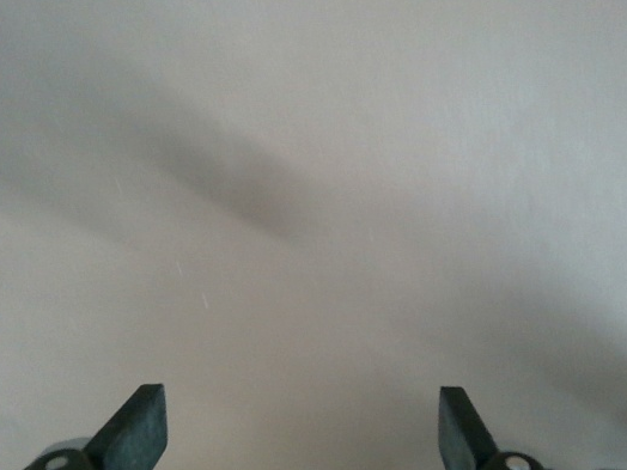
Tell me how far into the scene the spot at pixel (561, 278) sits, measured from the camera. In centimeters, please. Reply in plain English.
It's roughly 28.1 cm from the lens.

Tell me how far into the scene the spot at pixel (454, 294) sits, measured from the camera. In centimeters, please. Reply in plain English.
It's roughly 28.5 cm from the lens.

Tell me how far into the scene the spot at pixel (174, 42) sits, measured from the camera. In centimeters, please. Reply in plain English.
It's roughly 23.4 cm from the lens.

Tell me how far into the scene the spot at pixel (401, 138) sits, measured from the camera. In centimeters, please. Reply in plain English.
It's roughly 25.1 cm from the lens.

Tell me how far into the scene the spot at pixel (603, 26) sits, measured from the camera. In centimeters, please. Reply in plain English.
It's roughly 23.0 cm from the lens.

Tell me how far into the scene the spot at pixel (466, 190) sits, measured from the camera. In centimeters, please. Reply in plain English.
It's roughly 26.1 cm from the lens.

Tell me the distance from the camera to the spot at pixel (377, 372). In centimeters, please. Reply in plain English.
Maybe 30.6 cm.

